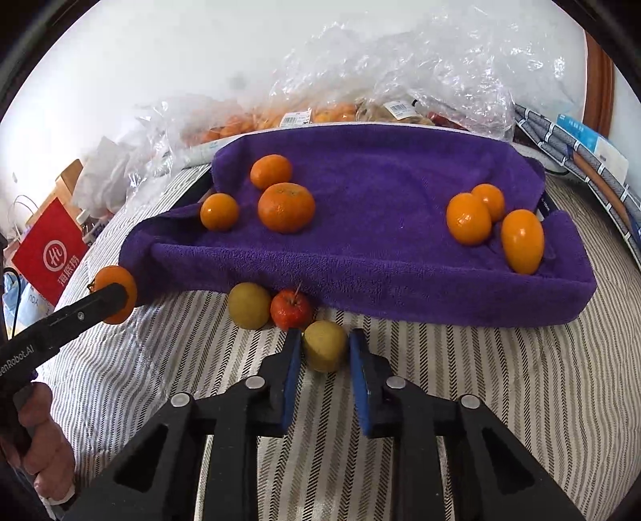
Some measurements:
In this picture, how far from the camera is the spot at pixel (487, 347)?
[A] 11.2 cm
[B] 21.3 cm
[A] 11.2 cm
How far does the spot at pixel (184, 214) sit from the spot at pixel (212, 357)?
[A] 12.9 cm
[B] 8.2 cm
[A] 12.9 cm
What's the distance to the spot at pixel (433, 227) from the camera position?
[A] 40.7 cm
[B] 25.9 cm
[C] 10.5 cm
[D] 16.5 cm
[D] 16.5 cm
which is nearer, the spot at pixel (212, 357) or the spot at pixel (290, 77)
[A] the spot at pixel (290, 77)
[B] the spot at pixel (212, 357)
[B] the spot at pixel (212, 357)
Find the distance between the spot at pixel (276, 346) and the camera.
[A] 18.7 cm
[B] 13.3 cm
[B] 13.3 cm
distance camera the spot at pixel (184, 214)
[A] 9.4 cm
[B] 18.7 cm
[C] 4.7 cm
[B] 18.7 cm
